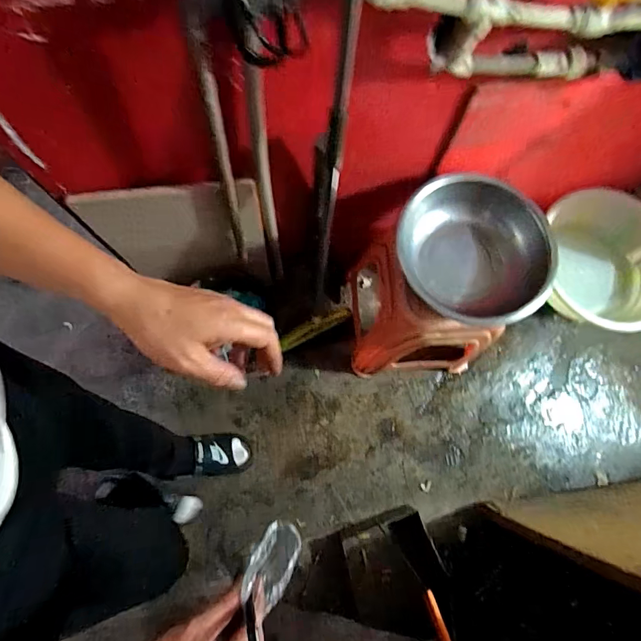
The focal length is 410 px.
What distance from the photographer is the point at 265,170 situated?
2.575 ft

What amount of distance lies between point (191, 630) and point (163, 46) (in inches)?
26.44

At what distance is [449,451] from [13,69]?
4.354 ft

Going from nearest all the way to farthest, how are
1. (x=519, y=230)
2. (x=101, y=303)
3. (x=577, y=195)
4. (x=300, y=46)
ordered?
(x=101, y=303)
(x=300, y=46)
(x=519, y=230)
(x=577, y=195)

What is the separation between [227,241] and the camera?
38.22 inches

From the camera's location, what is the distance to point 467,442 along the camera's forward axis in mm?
1305

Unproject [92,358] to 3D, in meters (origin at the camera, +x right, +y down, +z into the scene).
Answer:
(-0.713, 0.121, 1.297)

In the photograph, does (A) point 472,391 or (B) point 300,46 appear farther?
(A) point 472,391

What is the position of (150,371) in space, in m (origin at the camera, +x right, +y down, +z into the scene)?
(-0.537, 0.161, 1.308)

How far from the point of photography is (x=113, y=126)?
25.62 inches

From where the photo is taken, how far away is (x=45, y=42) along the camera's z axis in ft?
1.663

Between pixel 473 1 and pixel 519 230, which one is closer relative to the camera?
pixel 473 1

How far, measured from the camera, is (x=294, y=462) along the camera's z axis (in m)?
1.271

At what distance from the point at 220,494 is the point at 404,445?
575mm

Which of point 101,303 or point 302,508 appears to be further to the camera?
point 302,508

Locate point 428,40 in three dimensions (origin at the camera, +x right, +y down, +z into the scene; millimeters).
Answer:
(162, -423, 624)

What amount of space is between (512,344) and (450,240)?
2.028 ft

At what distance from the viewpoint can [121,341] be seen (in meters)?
1.318

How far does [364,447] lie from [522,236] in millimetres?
758

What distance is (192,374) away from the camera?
354 mm

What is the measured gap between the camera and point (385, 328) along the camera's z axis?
1.017 m

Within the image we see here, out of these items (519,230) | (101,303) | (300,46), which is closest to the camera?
(101,303)

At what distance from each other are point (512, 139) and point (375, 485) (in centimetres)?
99.7
